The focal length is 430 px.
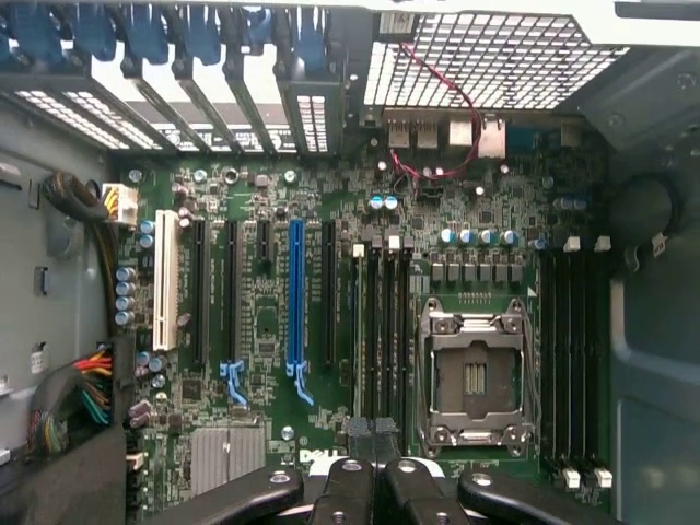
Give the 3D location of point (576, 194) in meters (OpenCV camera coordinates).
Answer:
(0.154, -0.050, 0.289)

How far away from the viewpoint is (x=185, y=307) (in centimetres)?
27.8

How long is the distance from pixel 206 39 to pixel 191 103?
0.146 ft

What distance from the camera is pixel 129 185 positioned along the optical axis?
280 mm

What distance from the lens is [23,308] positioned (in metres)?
0.207

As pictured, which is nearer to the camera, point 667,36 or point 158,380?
point 667,36

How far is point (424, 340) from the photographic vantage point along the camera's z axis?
0.919ft

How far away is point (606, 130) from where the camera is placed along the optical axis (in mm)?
235

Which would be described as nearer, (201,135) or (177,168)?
(201,135)

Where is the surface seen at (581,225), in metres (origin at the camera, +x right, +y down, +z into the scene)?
(0.156, -0.028, 0.288)

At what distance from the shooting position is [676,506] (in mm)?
232

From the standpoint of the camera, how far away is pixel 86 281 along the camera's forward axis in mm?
258

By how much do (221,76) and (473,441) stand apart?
0.253 m

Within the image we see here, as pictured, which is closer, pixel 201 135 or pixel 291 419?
pixel 201 135

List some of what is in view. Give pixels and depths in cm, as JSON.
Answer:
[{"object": "socket", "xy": [471, 376], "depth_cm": 28.0}, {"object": "ram", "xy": [359, 329], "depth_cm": 27.9}]

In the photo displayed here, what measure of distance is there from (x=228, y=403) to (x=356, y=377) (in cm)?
8.4

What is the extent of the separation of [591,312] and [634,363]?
0.130 ft

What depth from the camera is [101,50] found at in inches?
6.52
